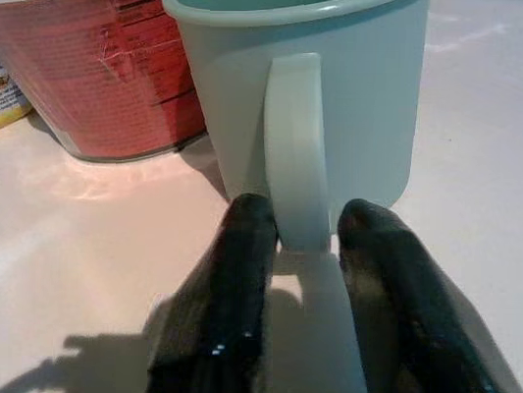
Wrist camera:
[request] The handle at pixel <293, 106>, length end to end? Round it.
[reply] approx. 5 centimeters
